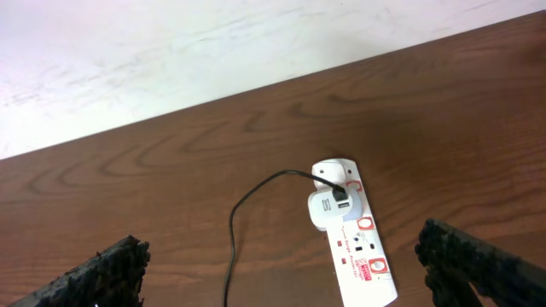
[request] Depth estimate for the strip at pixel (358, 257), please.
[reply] Estimated at 0.352 m.
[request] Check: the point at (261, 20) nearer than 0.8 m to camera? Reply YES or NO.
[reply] YES
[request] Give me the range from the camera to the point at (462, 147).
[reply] The depth is 0.407 m.
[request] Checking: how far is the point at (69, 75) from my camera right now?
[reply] About 0.498 m from the camera.
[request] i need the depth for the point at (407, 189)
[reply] It's roughly 0.400 m from the lens.
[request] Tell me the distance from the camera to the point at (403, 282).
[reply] Approximately 0.347 m.
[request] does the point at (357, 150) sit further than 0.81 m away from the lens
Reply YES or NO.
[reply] NO
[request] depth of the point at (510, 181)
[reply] Close to 0.370 m.
